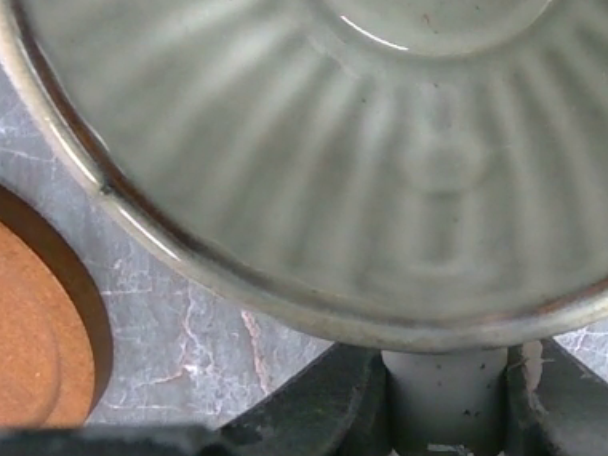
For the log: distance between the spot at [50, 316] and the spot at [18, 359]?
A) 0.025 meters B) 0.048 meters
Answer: A)
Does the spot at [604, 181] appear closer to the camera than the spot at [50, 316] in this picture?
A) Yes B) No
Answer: A)
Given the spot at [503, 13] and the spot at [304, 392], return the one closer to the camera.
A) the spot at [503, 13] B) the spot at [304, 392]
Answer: B)
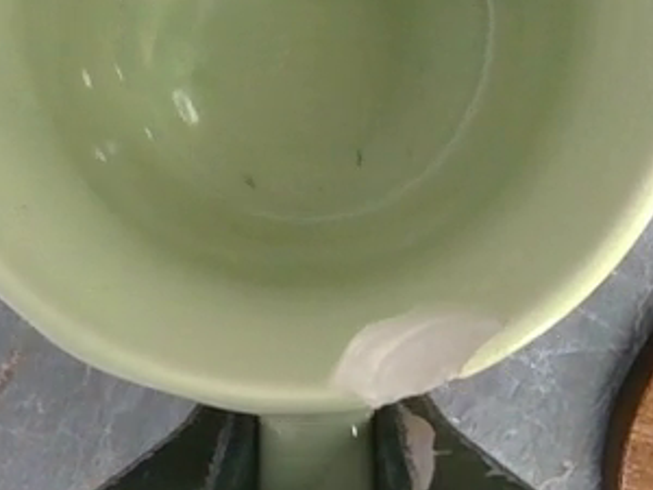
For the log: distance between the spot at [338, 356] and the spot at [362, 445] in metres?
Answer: 0.013 meters
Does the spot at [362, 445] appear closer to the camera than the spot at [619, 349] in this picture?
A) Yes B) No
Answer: A)
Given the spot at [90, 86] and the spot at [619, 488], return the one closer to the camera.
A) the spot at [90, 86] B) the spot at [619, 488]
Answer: A)
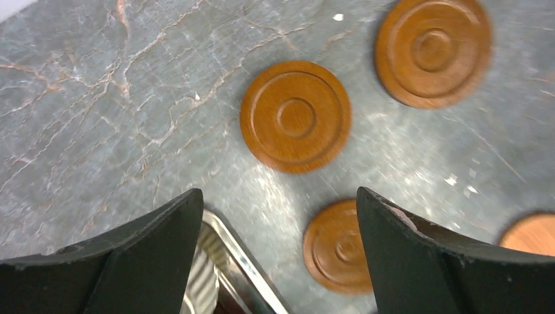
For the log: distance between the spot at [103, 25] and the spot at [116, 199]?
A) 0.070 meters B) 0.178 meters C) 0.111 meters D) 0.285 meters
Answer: B)
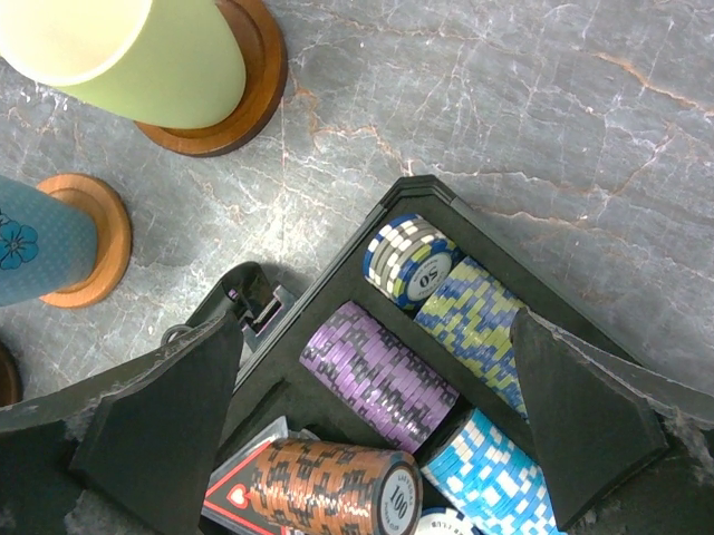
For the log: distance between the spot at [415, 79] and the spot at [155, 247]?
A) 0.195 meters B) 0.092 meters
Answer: A)
